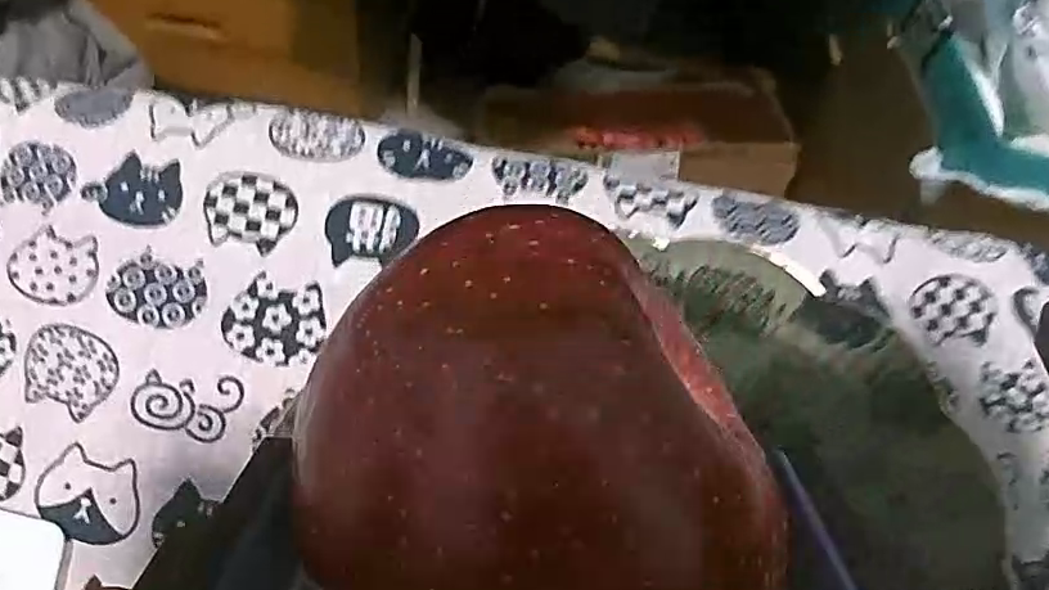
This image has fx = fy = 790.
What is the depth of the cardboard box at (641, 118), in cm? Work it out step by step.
Physical size ≈ 30.5 cm
Edges: (483, 98), (796, 138)
Apparent size = sqrt((796 - 483)^2 + (138 - 98)^2) = 316 px
Distance = focal length * physical size / apparent size = 790 * 30.5 / 316 = 76.2 cm
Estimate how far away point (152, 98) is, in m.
0.336
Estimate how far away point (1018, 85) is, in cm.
51.3
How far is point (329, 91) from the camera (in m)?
0.777
